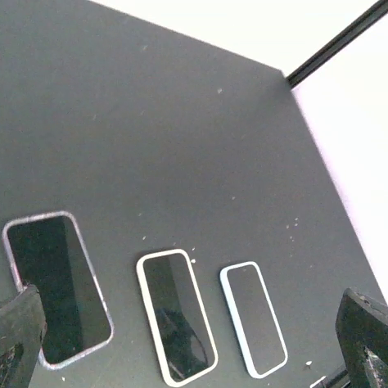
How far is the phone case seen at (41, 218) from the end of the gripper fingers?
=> The fingertips are 30.2 centimeters from the phone case seen at (41, 218).
